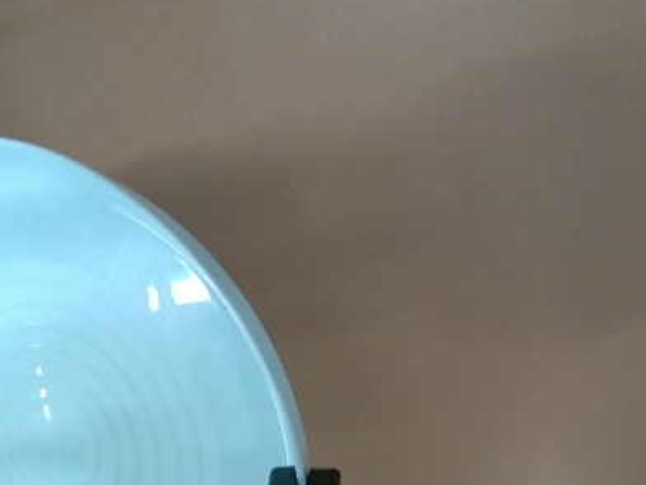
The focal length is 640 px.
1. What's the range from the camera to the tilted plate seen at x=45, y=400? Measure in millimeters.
Estimated at 187 millimeters.
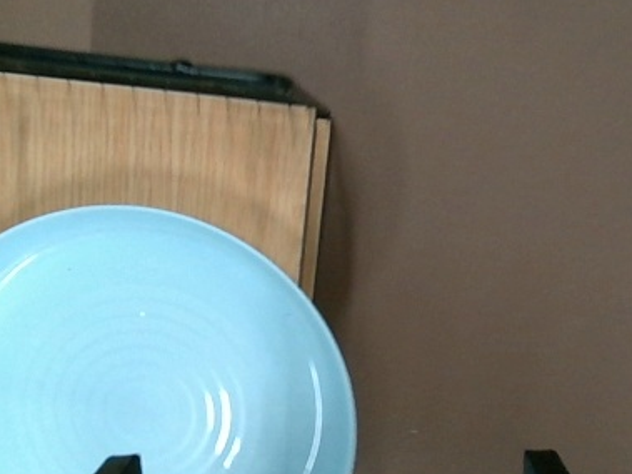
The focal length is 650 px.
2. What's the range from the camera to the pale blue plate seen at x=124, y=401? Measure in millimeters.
Estimated at 276 millimeters.
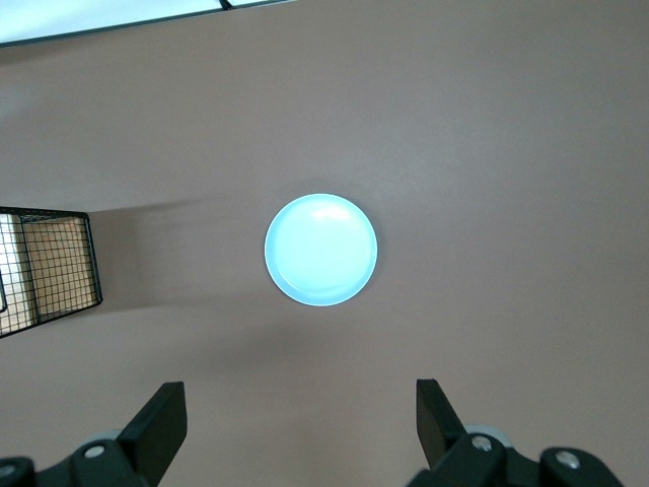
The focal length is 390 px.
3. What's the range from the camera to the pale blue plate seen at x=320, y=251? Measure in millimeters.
Estimated at 665 millimeters.
